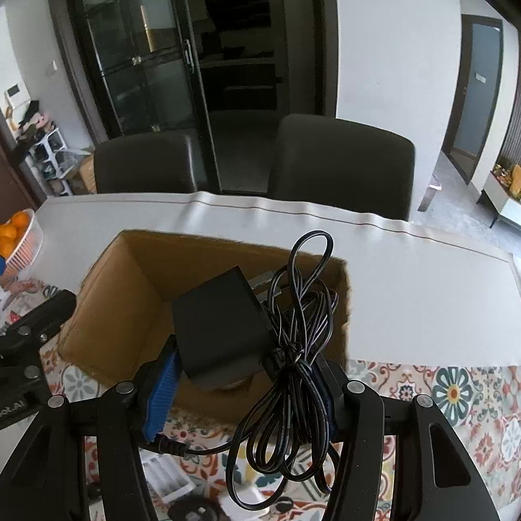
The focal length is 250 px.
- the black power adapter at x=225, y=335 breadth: 4.1 cm
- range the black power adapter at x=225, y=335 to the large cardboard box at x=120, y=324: 21.8 cm
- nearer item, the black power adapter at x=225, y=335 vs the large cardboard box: The black power adapter
